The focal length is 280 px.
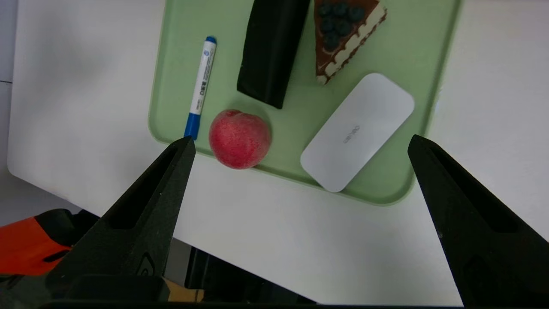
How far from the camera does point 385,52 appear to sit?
30.5 cm

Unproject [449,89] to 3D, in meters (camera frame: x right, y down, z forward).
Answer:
(0.178, -0.069, 0.285)

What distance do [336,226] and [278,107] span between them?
0.523 ft

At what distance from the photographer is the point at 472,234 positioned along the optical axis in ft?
0.248

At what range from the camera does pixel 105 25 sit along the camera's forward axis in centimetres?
48.1

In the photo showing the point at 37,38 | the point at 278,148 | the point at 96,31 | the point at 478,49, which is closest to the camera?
the point at 478,49

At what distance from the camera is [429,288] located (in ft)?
0.972

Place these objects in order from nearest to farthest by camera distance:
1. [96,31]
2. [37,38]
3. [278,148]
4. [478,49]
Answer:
[478,49]
[278,148]
[96,31]
[37,38]

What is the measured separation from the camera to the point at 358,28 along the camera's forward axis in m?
0.275

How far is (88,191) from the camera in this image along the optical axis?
0.513 meters

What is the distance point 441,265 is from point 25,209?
0.845 meters

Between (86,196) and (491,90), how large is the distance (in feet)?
2.073

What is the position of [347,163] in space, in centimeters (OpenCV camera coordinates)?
(7.5, 0.8, 29.6)

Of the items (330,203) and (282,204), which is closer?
(330,203)

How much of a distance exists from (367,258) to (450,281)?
3.34 inches

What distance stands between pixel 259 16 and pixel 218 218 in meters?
0.272

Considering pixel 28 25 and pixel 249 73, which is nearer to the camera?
pixel 249 73

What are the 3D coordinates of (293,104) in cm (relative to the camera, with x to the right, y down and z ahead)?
(2.0, -6.5, 34.9)

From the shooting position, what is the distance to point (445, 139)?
0.287m

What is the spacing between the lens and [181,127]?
41.8 centimetres

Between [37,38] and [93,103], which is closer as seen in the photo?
[93,103]

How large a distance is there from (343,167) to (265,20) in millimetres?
191

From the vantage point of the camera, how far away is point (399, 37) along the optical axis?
30.0 cm
